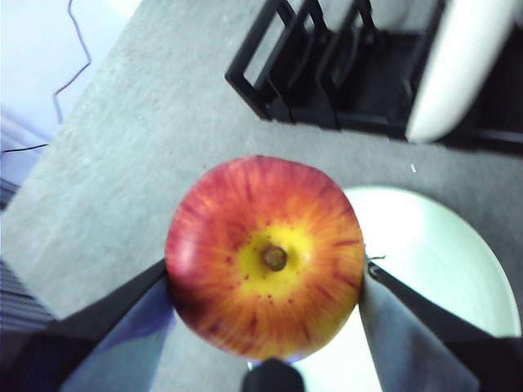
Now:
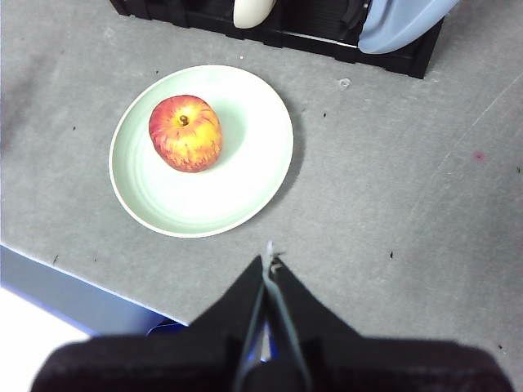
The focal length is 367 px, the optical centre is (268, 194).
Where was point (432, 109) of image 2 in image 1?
out of view
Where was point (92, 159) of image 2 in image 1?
hidden
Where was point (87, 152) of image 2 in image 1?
hidden
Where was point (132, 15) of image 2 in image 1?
[275, 121]
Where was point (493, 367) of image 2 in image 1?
on the gripper
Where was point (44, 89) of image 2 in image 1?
hidden
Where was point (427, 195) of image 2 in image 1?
out of view
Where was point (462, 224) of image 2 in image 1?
out of view
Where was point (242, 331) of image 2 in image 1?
on the gripper
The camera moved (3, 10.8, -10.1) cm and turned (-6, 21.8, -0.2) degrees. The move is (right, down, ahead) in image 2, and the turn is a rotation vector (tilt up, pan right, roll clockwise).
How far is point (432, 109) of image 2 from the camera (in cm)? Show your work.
Same point in image 1: out of view, so can't triangulate
Estimated depth: about 38.7 cm
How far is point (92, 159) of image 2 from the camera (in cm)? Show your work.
Same point in image 1: hidden, so can't triangulate
Estimated depth: about 43.0 cm
